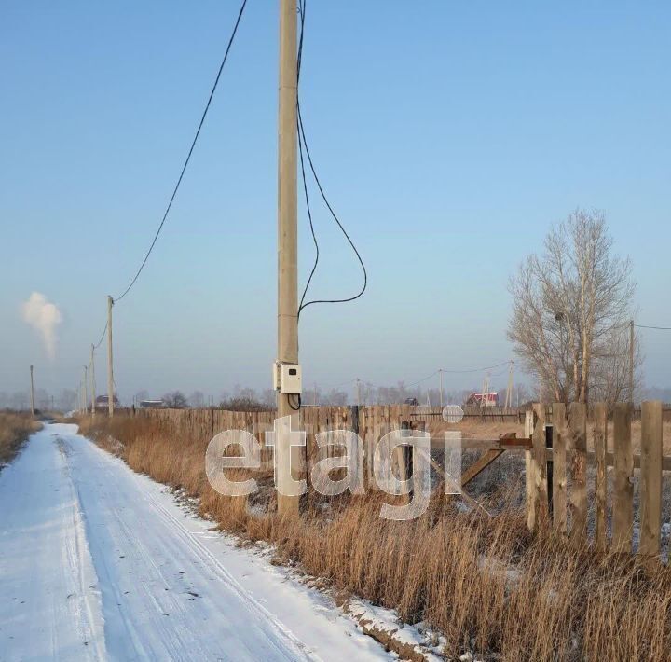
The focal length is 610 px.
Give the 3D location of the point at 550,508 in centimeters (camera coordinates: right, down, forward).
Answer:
(211, 174, 603)

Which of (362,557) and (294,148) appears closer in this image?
(362,557)

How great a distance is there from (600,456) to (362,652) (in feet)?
8.73

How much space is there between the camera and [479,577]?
13.9 feet

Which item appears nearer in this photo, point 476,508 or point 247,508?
point 476,508

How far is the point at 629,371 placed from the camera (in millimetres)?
32969

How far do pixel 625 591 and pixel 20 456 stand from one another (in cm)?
2163

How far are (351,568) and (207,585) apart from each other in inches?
53.3

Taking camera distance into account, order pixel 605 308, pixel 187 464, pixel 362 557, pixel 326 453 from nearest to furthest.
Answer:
pixel 362 557
pixel 326 453
pixel 187 464
pixel 605 308

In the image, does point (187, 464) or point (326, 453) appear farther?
point (187, 464)

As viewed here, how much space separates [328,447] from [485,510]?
11.3ft

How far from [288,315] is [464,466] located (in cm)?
566

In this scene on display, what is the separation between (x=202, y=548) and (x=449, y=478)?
2911 millimetres

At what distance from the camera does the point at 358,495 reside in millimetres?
7957

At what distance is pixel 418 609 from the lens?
444 centimetres

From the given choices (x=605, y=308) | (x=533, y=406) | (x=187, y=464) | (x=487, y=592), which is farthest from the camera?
(x=605, y=308)

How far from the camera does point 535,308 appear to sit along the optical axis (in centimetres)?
3281

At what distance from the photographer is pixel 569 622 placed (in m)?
3.76

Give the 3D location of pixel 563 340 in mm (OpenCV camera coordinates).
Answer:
(11877, 510, 31969)

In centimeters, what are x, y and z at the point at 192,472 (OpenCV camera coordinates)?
(-263, 260, 1127)

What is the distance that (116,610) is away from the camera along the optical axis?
4762 millimetres

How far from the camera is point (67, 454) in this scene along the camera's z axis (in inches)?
840

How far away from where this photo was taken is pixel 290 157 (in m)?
7.79
